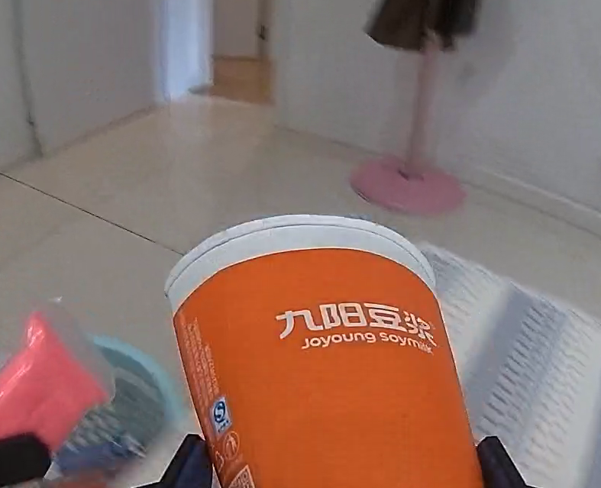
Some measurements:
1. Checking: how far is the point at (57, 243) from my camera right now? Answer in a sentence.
From the viewpoint of this photo, the point at (57, 243) is 1.25 m away.
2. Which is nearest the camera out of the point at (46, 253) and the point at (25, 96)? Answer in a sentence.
Weighing the point at (46, 253) against the point at (25, 96) for camera distance, the nearer is the point at (46, 253).
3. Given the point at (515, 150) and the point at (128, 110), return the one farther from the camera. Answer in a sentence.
Of the point at (515, 150) and the point at (128, 110), the one sitting further away is the point at (128, 110).
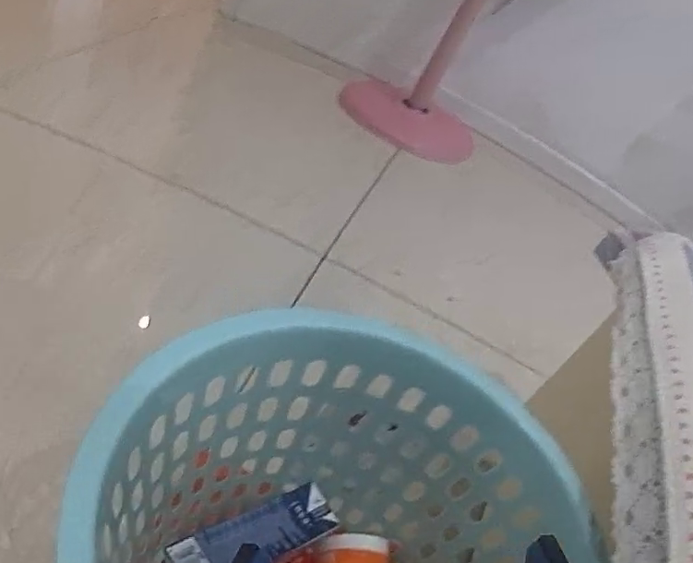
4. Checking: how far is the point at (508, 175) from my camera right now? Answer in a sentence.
From the viewpoint of this photo, the point at (508, 175) is 1.49 m away.
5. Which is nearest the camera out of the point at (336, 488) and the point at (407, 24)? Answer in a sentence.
Weighing the point at (336, 488) against the point at (407, 24) for camera distance, the nearer is the point at (336, 488).
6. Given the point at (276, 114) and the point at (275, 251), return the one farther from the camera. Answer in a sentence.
Of the point at (276, 114) and the point at (275, 251), the one sitting further away is the point at (276, 114).
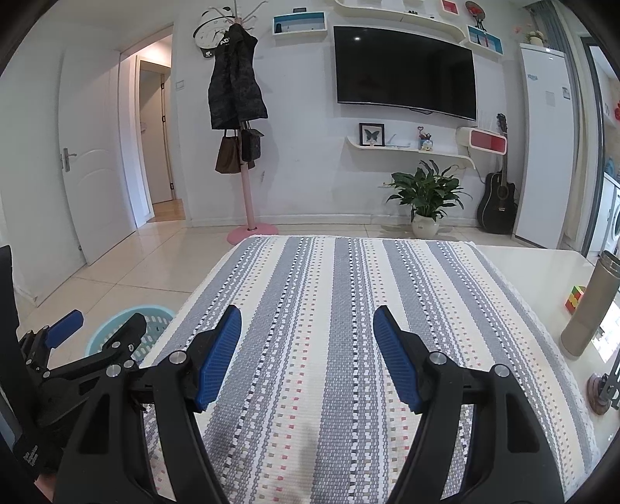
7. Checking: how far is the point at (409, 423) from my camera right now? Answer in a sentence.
From the viewpoint of this photo, the point at (409, 423) is 0.20 m away.
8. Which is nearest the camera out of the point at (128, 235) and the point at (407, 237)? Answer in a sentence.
Weighing the point at (128, 235) against the point at (407, 237) for camera distance, the nearer is the point at (407, 237).
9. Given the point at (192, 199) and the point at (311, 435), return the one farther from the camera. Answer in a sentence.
Of the point at (192, 199) and the point at (311, 435), the one sitting further away is the point at (192, 199).
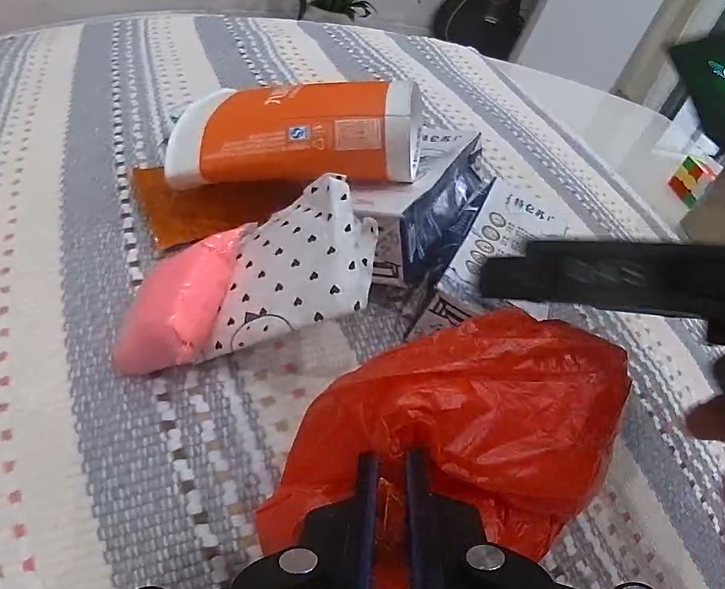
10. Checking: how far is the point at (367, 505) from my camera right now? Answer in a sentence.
From the viewpoint of this photo, the point at (367, 505) is 0.09 m away.
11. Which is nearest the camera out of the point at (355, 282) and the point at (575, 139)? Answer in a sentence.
Weighing the point at (355, 282) against the point at (575, 139) for camera distance, the nearer is the point at (355, 282).
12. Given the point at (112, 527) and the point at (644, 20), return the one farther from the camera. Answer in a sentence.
Of the point at (112, 527) and the point at (644, 20), the one sitting further away is the point at (644, 20).
